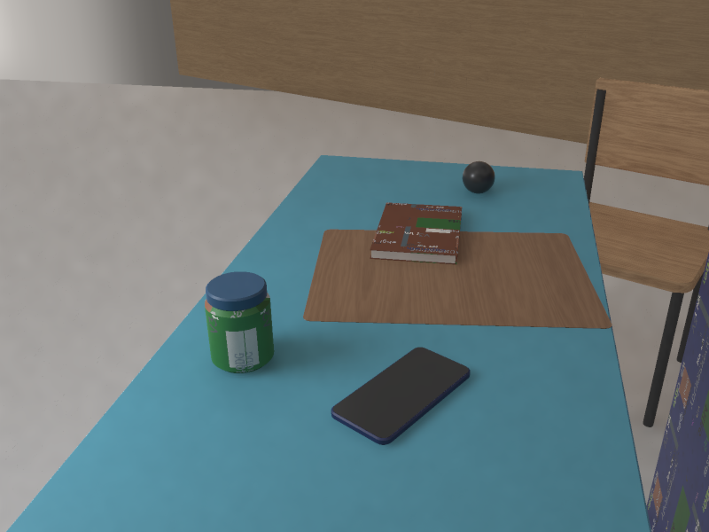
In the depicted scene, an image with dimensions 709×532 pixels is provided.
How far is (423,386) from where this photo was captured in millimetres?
736

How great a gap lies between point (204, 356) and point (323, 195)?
1.681 ft

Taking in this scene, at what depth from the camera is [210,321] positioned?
0.749 meters

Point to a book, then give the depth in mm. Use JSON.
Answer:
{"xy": [417, 233], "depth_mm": 1060}

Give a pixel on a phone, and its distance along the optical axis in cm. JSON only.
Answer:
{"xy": [400, 395], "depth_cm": 72.3}

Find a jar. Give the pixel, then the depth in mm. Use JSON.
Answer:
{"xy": [239, 322], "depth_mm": 737}

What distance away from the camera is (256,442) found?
26.49 inches

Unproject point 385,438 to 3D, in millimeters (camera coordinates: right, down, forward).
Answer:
(29, 163, 665)

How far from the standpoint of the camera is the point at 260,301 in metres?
0.745

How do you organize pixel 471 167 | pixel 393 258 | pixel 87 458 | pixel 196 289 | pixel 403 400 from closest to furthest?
pixel 87 458, pixel 403 400, pixel 393 258, pixel 471 167, pixel 196 289

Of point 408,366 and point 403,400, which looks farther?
point 408,366

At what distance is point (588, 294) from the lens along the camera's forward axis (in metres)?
0.919

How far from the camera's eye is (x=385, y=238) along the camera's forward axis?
3.434 ft

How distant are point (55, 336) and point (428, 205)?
5.738 feet

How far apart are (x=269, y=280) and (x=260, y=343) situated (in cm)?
21.4

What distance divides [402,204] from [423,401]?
510mm

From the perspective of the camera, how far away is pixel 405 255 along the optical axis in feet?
3.311

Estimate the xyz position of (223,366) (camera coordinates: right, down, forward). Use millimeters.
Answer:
(-143, 110, 766)

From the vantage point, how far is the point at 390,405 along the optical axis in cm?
70.8

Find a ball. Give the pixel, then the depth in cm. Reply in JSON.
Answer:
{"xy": [479, 177], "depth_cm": 121.0}
